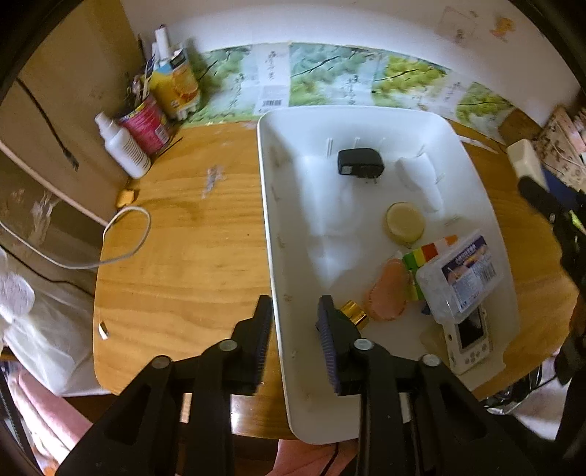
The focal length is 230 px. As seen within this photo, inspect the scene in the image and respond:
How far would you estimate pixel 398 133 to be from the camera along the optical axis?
25.3 cm

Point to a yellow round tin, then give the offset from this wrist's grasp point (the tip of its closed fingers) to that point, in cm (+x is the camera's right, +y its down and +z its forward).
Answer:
(405, 222), offset (13.4, -6.1, 11.5)

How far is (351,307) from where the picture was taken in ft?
0.675

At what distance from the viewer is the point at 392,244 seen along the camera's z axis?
0.252 m

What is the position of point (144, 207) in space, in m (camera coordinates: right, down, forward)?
(-0.223, -0.056, 0.280)

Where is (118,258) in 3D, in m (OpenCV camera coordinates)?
(-0.257, 0.020, 0.257)

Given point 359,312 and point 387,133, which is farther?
point 387,133

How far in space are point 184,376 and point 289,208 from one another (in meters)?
0.225

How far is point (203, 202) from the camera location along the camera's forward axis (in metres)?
0.279

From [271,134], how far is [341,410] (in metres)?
0.319

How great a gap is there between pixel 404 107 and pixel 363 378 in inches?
17.69

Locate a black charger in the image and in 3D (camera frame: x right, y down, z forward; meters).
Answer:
(360, 163), at (0.084, -0.102, 0.261)

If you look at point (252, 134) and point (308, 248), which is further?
point (252, 134)

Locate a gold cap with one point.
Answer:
(354, 314)

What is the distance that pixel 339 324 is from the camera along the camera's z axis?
0.091m

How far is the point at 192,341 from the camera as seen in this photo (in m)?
0.226

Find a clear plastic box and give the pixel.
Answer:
(460,276)

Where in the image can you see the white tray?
(269,205)

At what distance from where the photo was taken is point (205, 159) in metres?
0.301

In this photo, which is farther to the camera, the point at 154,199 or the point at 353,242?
the point at 154,199

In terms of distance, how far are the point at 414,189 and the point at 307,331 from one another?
23.4 cm

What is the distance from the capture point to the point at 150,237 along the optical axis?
26.6 cm
